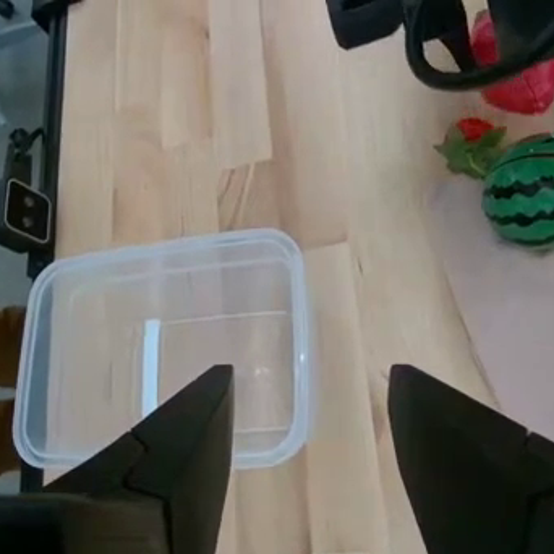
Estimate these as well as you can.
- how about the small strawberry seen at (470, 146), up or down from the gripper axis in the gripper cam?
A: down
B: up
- B: up
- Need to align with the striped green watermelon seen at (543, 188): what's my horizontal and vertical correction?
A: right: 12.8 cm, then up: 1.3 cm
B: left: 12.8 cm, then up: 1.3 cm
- A: right: 12.8 cm, then up: 1.3 cm
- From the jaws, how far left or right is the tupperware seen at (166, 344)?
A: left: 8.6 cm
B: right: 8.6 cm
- A: left: 8.6 cm
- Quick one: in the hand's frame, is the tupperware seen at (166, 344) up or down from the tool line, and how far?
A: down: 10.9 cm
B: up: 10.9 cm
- A: down: 10.9 cm
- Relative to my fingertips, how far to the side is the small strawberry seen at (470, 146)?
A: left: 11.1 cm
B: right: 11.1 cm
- B: right: 11.1 cm
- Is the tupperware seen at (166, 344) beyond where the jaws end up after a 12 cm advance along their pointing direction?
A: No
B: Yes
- B: Yes
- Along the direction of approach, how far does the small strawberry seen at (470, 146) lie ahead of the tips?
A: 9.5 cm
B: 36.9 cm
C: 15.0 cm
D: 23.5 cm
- D: 23.5 cm
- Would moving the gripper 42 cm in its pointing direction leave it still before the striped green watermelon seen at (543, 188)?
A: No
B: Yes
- A: No
